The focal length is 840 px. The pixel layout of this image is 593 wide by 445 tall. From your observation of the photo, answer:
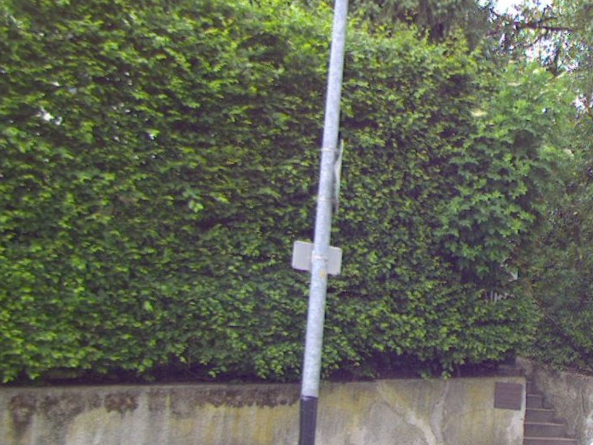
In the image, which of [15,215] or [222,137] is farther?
[222,137]

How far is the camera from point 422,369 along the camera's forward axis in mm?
9310

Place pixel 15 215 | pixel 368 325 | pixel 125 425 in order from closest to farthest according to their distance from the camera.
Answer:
pixel 15 215 → pixel 125 425 → pixel 368 325

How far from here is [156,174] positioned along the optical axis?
801 cm

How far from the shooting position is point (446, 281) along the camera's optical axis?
9659mm

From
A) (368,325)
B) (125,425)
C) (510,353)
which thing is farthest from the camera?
(510,353)

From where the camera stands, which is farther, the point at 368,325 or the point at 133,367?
the point at 368,325

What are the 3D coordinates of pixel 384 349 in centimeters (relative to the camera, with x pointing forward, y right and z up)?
(935, 100, -137)

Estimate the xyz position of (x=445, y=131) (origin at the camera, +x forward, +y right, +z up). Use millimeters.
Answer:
(9186, 1633, 954)

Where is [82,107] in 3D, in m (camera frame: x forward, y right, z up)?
(7.73, -1.79, 0.92)

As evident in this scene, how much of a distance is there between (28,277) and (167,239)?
1.24 m

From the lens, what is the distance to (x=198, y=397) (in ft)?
27.3

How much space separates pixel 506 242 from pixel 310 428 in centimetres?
309

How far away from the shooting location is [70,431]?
789 cm

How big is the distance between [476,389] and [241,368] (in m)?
2.83

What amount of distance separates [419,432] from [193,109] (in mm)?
4145

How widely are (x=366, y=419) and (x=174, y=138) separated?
3441mm

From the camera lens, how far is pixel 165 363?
28.3 ft

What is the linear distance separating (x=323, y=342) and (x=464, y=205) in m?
2.07

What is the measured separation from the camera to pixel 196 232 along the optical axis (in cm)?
817

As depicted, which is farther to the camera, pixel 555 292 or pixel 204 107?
pixel 555 292

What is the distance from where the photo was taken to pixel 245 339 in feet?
27.3

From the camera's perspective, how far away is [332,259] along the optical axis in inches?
337
